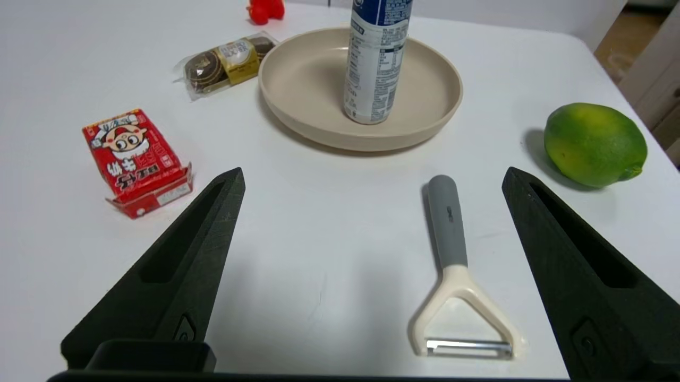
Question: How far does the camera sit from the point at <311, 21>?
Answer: about 517 mm

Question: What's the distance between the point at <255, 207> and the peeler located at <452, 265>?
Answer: about 155 mm

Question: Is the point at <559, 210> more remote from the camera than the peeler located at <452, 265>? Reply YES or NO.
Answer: NO

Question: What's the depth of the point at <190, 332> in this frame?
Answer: about 84 mm

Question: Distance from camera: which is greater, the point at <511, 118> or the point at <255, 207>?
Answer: the point at <511, 118>

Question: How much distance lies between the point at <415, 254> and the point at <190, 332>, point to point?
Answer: about 198 mm

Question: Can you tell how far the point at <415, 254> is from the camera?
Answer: about 259 mm

